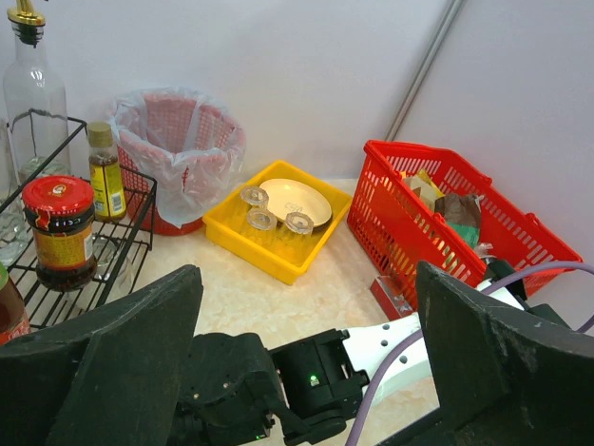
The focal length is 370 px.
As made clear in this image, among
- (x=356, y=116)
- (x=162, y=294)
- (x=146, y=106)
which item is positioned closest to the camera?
(x=162, y=294)

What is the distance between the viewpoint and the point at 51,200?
1.286 ft

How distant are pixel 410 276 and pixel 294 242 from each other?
0.261 meters

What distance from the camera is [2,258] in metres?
0.464

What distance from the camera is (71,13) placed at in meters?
0.637

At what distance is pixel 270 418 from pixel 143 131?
0.644 meters

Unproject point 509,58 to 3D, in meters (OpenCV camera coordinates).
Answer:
(0.514, -0.397, 0.878)

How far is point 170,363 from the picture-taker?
4.60 inches

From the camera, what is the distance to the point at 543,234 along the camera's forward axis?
2.658ft

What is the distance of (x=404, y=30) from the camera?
0.973m

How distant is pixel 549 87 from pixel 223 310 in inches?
33.45

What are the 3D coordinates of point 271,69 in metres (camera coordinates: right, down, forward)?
(-0.060, -0.361, 0.877)

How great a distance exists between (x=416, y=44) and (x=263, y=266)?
0.752 metres

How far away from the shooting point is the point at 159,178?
2.068 feet

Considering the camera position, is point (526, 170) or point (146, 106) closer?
point (146, 106)

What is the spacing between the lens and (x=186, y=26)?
2.400 feet

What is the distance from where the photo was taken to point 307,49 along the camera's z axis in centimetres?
88.4

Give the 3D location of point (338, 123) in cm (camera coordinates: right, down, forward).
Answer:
(12.3, -29.2, 108.5)

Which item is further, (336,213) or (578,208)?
(336,213)

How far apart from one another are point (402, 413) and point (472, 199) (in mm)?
491

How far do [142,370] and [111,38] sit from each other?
763mm

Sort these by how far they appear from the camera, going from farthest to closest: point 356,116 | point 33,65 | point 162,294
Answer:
point 356,116 → point 33,65 → point 162,294

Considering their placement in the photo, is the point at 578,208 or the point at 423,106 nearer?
the point at 578,208
